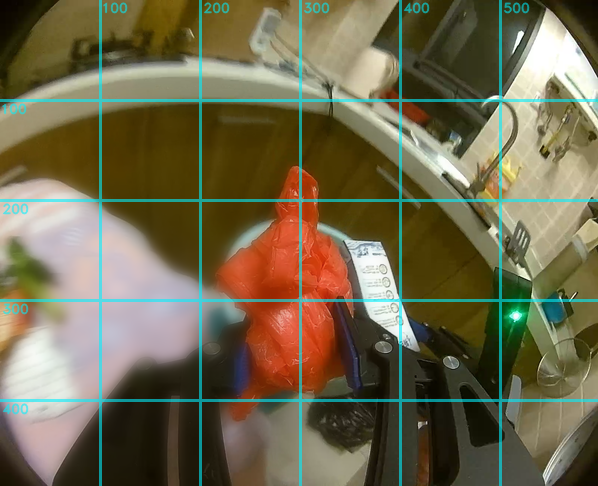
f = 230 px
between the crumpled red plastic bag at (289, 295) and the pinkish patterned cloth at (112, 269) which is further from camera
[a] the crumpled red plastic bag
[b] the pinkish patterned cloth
[b] the pinkish patterned cloth

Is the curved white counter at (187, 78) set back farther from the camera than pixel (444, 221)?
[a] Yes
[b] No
[b] No

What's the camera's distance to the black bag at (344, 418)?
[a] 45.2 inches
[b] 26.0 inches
[b] 26.0 inches

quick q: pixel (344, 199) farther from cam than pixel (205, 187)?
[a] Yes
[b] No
[a] Yes

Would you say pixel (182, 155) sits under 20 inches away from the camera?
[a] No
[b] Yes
[b] Yes

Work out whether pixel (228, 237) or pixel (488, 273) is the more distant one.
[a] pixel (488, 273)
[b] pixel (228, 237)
[b] pixel (228, 237)

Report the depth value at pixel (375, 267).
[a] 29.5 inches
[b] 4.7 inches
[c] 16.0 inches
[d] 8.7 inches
[d] 8.7 inches

